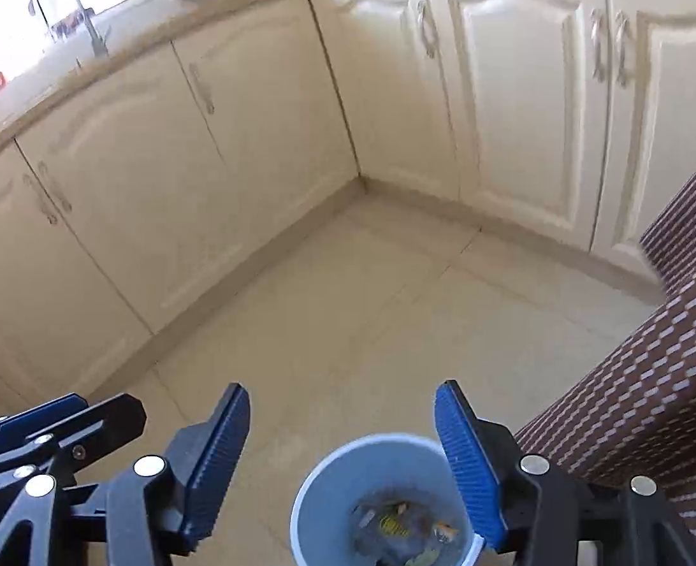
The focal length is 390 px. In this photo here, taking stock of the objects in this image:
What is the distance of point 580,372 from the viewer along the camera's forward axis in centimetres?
74.2

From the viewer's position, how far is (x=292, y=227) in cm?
125.5

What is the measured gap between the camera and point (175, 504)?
0.064 m

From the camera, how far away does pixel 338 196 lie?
52.68 inches

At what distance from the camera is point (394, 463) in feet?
1.777

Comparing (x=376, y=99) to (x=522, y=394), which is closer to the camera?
(x=522, y=394)

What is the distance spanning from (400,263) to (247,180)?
1.632ft

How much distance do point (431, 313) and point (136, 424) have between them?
88.4 cm

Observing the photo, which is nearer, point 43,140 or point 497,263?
point 43,140

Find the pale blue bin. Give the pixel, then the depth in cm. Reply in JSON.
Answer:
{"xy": [315, 535], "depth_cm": 47.8}

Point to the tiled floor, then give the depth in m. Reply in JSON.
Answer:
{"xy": [340, 312], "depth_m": 1.048}

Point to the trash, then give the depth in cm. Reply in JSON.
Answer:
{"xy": [404, 541], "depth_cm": 55.1}

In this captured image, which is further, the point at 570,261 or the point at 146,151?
the point at 570,261

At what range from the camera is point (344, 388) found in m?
0.879

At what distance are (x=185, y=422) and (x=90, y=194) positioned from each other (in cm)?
61.3

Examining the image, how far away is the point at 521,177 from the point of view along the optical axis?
2.895 ft

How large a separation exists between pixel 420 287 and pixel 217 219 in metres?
0.589

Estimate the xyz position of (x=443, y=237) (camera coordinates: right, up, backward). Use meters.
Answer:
(0.286, 0.137, -1.155)

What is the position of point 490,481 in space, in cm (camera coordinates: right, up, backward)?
(3.0, -4.1, -7.0)

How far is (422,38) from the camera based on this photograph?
0.802 m
